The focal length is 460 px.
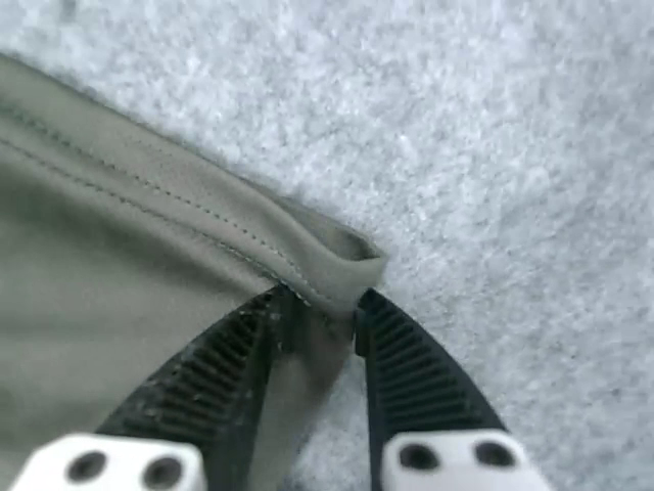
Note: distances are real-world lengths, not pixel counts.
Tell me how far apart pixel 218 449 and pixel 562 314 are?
111mm

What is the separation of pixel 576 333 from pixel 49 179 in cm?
16.2

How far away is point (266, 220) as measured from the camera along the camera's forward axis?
0.134 metres

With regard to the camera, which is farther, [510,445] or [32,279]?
[32,279]

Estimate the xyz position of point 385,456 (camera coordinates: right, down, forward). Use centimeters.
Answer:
(1.1, 3.6, 7.6)

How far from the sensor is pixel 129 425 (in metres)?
0.083

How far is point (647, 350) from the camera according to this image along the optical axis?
144 millimetres

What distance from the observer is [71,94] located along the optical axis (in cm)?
13.2

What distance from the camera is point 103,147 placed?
0.131m

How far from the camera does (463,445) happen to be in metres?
0.077

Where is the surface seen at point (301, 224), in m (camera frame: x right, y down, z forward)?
(-0.006, -0.004, 0.136)

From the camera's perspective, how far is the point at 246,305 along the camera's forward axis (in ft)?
0.400

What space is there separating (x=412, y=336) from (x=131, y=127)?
0.317 ft

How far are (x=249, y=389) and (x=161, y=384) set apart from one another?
0.059ft

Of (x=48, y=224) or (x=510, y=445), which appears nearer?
(x=510, y=445)

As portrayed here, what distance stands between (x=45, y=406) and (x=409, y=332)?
11.7 cm

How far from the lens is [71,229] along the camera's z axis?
135 mm

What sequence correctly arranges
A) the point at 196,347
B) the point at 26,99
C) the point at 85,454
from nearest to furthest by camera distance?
the point at 85,454
the point at 196,347
the point at 26,99

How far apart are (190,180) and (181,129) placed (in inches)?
0.59

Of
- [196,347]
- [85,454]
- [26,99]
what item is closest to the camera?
[85,454]

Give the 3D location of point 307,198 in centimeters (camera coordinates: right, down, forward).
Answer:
(-0.4, -1.2, 13.7)

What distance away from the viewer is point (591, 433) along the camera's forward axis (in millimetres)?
154

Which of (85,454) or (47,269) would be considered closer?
(85,454)
